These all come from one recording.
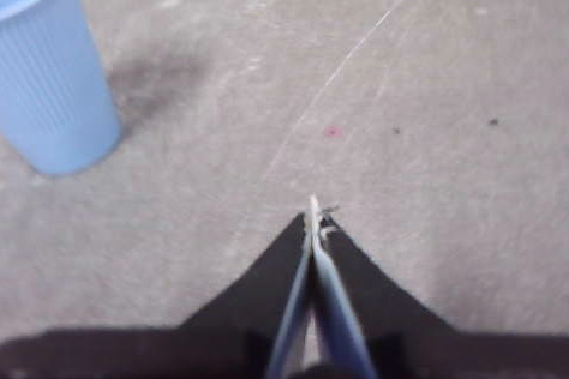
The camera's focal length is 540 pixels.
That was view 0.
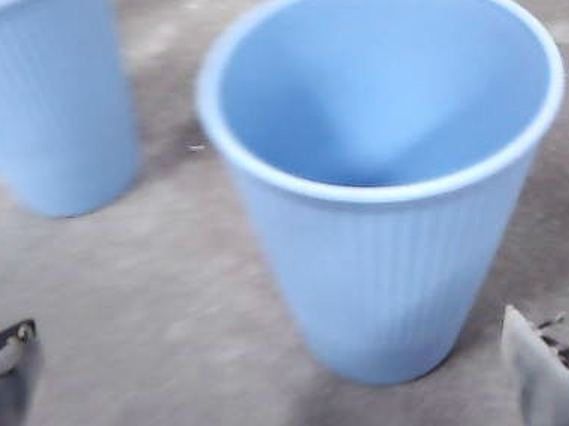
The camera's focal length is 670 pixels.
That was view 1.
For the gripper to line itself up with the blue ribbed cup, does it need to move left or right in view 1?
right
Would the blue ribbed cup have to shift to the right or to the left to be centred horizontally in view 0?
right
